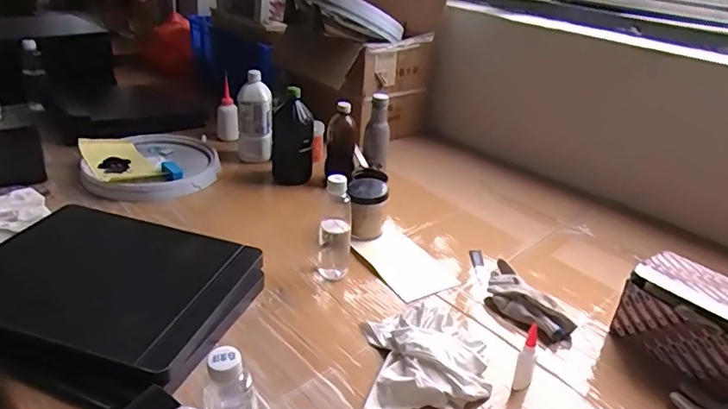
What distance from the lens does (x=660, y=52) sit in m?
1.29

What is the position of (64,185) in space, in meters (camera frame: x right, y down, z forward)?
(-0.649, -0.040, 1.148)

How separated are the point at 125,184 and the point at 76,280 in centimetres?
27.3

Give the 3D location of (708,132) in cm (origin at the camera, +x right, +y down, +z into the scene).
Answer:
(85.6, -17.9, 131.7)

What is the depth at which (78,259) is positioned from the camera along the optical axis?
37.56 inches

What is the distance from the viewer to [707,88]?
1277mm

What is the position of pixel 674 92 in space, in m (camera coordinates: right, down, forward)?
(0.774, -0.278, 1.321)

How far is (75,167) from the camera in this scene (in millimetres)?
1150

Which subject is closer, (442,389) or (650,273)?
(442,389)

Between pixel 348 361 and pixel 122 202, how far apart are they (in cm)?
66.4

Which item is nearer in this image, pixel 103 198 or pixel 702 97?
pixel 103 198

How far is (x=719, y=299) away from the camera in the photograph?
29.96 inches

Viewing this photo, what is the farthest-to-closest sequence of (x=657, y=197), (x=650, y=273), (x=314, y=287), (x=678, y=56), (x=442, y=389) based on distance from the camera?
1. (x=657, y=197)
2. (x=678, y=56)
3. (x=314, y=287)
4. (x=650, y=273)
5. (x=442, y=389)

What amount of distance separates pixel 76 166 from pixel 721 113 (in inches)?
59.02

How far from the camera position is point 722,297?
77.2 cm

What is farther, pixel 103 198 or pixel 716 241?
pixel 716 241

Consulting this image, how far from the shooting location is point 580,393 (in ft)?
2.58

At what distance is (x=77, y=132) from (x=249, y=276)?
0.72 metres

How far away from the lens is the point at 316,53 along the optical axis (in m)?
1.45

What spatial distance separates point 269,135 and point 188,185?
0.25m

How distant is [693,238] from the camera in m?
1.33

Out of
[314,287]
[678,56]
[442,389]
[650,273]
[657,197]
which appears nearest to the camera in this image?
[442,389]

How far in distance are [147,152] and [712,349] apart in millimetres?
1272
